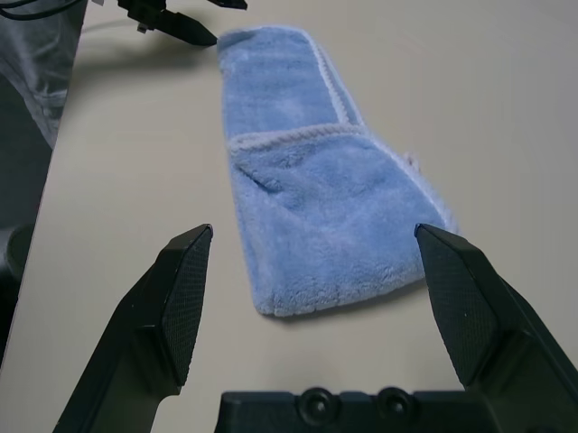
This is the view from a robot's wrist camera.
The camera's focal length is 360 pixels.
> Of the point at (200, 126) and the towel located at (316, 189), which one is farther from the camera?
point at (200, 126)
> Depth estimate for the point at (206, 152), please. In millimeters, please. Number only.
290
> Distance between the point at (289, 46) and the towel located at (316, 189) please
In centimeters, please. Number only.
20.2
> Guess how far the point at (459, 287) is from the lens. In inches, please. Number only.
3.7
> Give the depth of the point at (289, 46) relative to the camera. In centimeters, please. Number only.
36.4
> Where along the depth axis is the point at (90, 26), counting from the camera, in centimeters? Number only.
39.8
